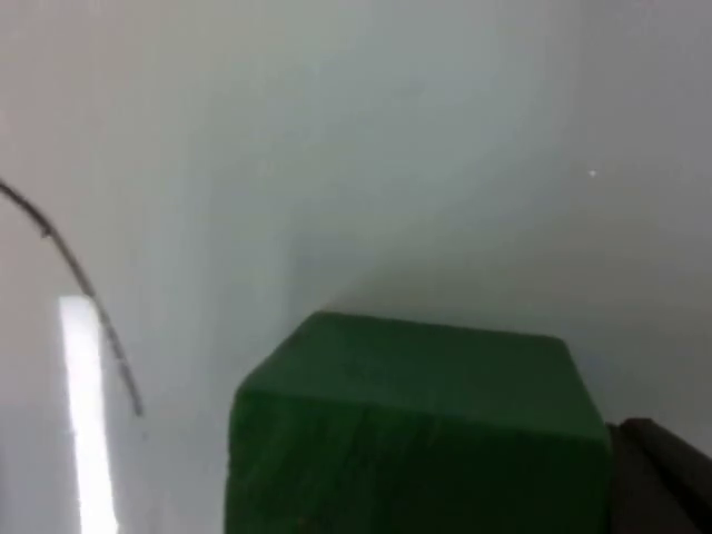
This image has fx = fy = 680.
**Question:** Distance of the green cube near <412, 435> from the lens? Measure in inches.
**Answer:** about 3.6 inches

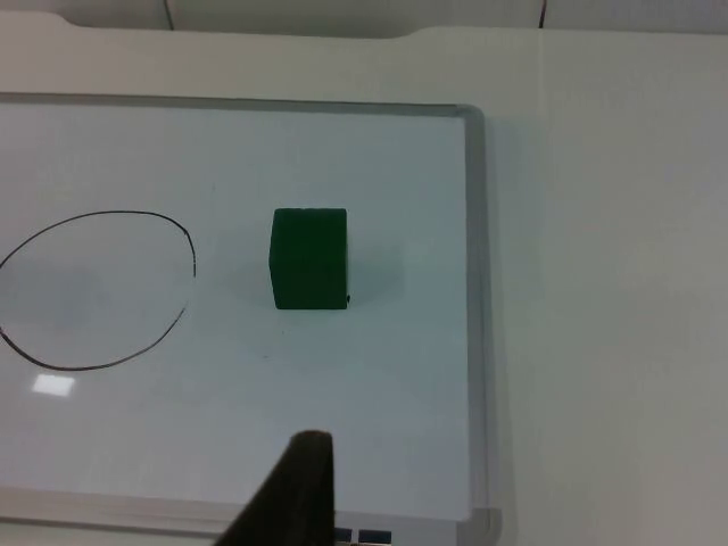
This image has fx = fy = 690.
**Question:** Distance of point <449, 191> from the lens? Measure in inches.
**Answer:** about 21.3 inches

